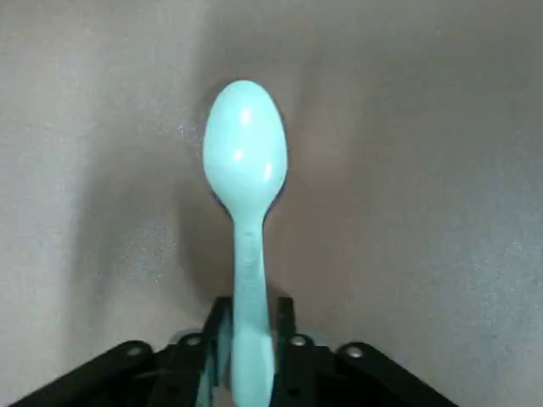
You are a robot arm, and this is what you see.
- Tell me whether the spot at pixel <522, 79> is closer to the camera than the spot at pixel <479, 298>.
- yes
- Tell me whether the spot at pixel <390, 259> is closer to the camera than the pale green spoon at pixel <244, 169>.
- no
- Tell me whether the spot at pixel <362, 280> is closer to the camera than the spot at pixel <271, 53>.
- no
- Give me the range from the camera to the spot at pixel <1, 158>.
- 138 mm
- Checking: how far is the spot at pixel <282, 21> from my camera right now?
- 124 mm
